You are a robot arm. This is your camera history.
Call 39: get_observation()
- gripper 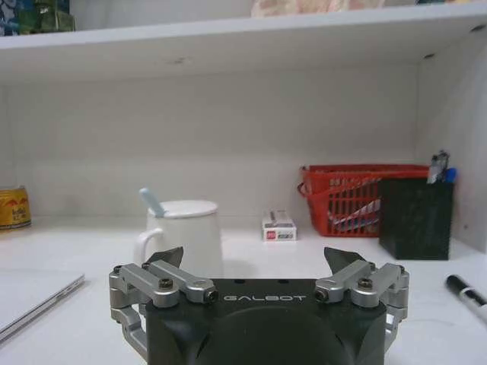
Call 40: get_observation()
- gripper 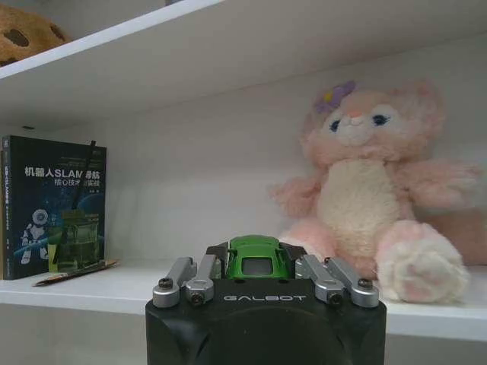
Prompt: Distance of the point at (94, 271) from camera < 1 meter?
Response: Yes.

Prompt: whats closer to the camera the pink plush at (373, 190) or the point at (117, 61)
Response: pink plush at (373, 190)

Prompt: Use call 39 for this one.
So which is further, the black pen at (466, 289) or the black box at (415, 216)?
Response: black box

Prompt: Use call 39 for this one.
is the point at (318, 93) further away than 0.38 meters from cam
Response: Yes.

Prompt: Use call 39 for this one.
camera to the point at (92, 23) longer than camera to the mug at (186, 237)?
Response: Yes.

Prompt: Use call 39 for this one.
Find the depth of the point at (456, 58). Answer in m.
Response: 0.487

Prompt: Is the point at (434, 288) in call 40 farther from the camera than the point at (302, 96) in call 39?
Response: No.

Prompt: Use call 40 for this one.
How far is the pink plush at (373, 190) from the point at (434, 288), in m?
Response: 0.133

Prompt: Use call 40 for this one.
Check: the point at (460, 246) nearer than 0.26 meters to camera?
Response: No.

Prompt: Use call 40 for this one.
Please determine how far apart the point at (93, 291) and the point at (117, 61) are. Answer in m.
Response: 0.328

